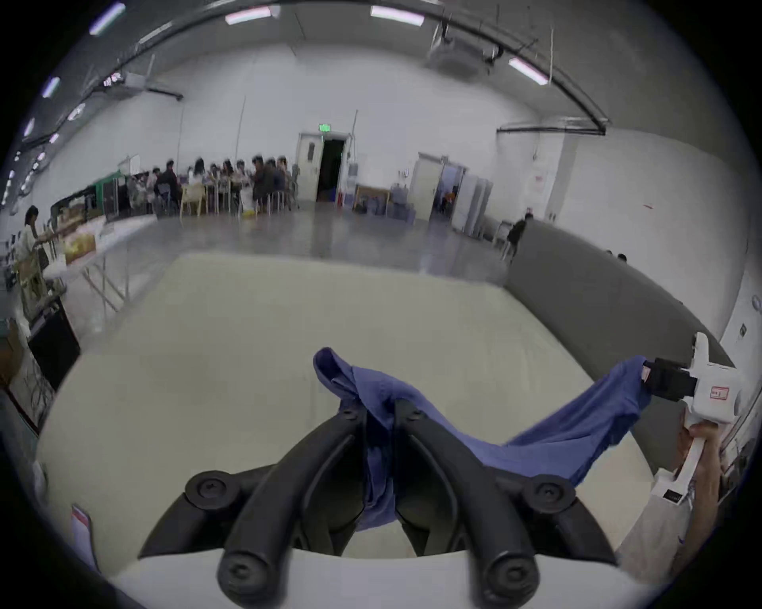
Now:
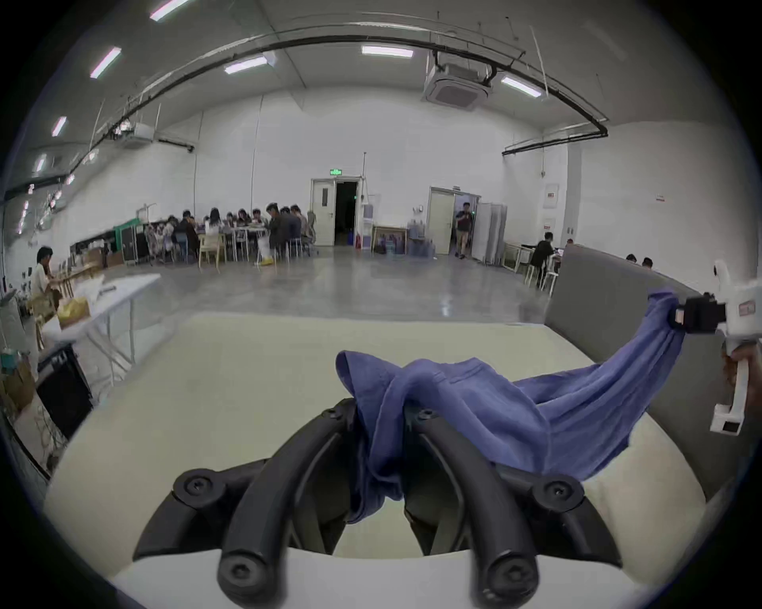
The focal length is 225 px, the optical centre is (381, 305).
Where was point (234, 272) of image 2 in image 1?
[215, 223]
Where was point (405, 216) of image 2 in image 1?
[389, 179]
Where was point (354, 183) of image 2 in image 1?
[342, 141]
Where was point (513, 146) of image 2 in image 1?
[508, 126]
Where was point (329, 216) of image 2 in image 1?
[313, 171]
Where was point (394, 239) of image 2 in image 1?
[377, 200]
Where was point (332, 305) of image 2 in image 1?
[310, 256]
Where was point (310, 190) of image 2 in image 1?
[296, 144]
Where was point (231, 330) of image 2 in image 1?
[221, 265]
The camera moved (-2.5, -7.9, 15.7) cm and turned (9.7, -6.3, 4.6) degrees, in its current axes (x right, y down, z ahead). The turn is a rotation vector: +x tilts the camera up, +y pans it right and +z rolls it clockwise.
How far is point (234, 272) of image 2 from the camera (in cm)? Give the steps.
Same point in image 1: (215, 223)
Lens distortion: too large to triangulate
Depth by eye ≈ 349.0 cm
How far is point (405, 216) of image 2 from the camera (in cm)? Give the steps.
Same point in image 1: (389, 179)
Lens distortion: too large to triangulate
Depth by eye ≈ 644.9 cm
